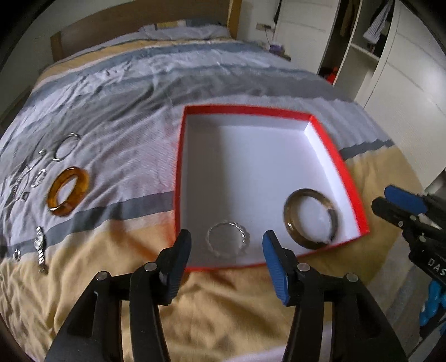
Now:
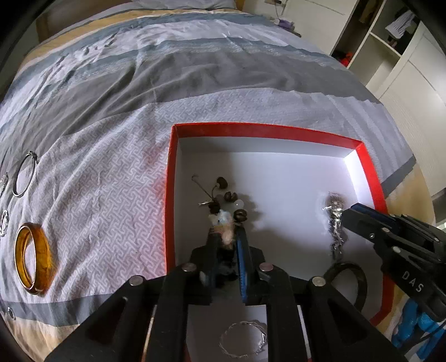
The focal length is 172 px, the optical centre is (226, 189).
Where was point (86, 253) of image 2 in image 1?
[118, 179]
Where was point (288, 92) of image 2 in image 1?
[260, 97]
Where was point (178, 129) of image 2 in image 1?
[187, 109]
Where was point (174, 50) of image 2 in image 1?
[181, 75]
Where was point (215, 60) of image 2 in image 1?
[209, 80]
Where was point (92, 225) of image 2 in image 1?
[127, 164]
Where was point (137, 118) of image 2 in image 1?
[160, 113]
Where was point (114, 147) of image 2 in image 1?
[145, 127]
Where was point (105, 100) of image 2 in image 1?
[135, 104]
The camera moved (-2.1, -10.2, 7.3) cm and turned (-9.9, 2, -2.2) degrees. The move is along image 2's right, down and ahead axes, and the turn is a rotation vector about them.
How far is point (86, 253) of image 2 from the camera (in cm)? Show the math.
Same point in image 1: (118, 179)
Lens distortion: too large to triangulate
Depth ≈ 9.9 cm
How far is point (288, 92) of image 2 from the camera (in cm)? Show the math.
Same point in image 1: (260, 97)
Lens distortion: too large to triangulate
Depth ≈ 21.0 cm
